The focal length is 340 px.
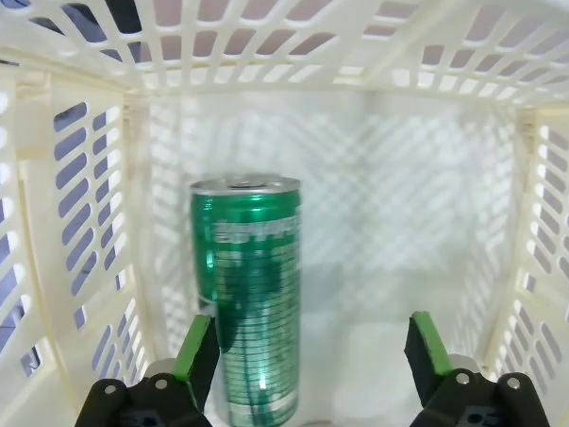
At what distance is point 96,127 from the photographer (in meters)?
0.138

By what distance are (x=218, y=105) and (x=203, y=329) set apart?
0.111 metres

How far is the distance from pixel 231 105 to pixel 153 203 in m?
0.069

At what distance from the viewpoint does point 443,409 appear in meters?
0.075

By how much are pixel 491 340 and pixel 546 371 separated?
2.55 inches

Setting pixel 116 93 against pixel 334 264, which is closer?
pixel 116 93

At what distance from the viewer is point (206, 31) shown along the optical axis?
0.093 meters

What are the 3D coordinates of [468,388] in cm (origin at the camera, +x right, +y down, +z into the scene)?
(5.5, 5.2, 8.2)

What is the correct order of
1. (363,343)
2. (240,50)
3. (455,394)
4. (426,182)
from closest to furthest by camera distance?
(455,394), (240,50), (426,182), (363,343)

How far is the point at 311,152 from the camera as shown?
0.575 ft

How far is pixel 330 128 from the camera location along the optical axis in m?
0.172

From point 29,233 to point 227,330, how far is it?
86 mm

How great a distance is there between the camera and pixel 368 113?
6.69 inches

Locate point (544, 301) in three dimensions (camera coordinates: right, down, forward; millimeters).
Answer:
(145, 48, 147)

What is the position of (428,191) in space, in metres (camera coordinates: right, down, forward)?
(0.080, -0.013, 0.178)

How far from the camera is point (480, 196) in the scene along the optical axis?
17.8cm

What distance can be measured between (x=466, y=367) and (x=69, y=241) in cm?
15.4

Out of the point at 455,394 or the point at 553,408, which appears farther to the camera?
the point at 553,408

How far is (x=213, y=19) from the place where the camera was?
0.081 m

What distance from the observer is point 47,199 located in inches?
4.12

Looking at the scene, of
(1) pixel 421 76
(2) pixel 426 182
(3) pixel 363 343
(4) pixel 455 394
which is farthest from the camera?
(3) pixel 363 343

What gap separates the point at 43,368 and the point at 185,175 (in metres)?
0.120
